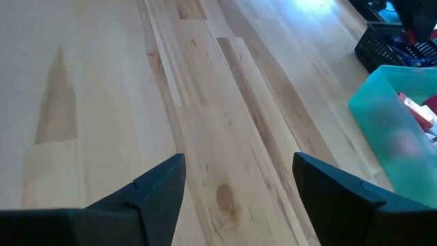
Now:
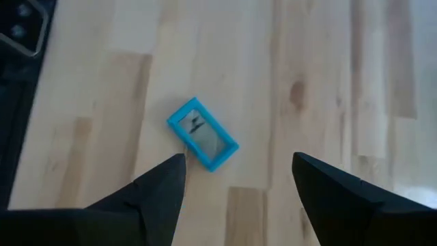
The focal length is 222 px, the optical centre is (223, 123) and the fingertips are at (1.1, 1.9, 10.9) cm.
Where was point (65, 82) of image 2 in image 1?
out of view
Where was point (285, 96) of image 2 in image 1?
[213, 207]
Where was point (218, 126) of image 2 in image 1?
out of view
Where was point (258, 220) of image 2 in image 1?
out of view
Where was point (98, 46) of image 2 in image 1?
out of view
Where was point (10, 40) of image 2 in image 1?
out of view
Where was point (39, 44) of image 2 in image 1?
out of view
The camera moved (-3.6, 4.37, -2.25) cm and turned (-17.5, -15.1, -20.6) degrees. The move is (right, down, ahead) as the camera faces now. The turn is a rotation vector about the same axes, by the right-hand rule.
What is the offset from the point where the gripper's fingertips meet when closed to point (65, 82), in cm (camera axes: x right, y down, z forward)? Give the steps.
Match in image 1: out of view, so can't triangulate
Depth ≈ 20.2 cm
Right of the camera = (x − centre x) × depth / focal length = (65 − 223) × 20.2 / 222 = -14.4 cm
Down from the camera = (y − centre y) × depth / focal length = (82 − 123) × 20.2 / 222 = -3.7 cm
From the fingertips = (right, down, depth) − fingertips = (-14.4, -3.7, 20.2) − (1.1, 1.9, 10.9) = (-15.5, -5.6, 9.3) cm
Between the fingers? no
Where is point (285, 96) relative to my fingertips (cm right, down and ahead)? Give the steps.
Match in image 1: (213, 207)
Lens distortion: small
With the camera's turn undone = (213, 207) rotated by (17.5, 15.1, 20.6) degrees = (254, 139)
Parallax in y = 139 − 96 = 43 px
Pixels from centre = 139 − 123 = 16 px
Depth = (focal length × move down − pixels from centre × move ahead) / parallax = (222 × 4.37 − 16 × (-2.25)) / 43 = (970.14 − (-36)) / 43 = 1006.14 / 43 = 23.4 cm
Right of the camera = (x − centre x) × depth / focal length = (285 − 223) × 23.4 / 222 = 6.5 cm
Down from the camera = (y − centre y) × depth / focal length = (96 − 123) × 23.4 / 222 = -2.8 cm
From the fingertips = (right, down, depth) − fingertips = (6.5, -2.8, 23.4) − (1.1, 1.9, 10.9) = (5.4, -4.7, 12.5) cm
Between the fingers? no
